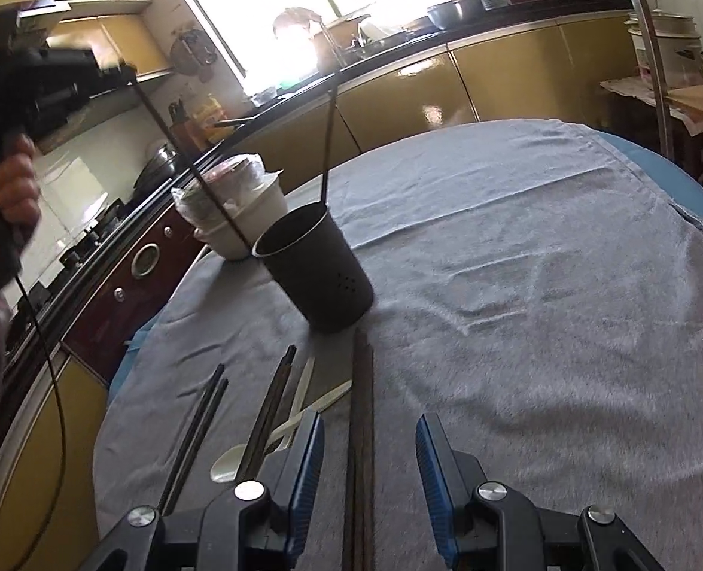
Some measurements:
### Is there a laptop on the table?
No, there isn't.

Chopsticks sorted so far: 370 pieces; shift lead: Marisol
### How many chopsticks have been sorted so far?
So far, 370 pieces have been sorted.

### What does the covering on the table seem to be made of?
Grey fabric

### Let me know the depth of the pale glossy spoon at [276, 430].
27.8 cm

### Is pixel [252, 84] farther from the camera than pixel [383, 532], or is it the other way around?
pixel [252, 84]

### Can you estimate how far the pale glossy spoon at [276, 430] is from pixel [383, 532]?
12.7 cm

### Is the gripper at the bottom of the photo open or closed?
Open

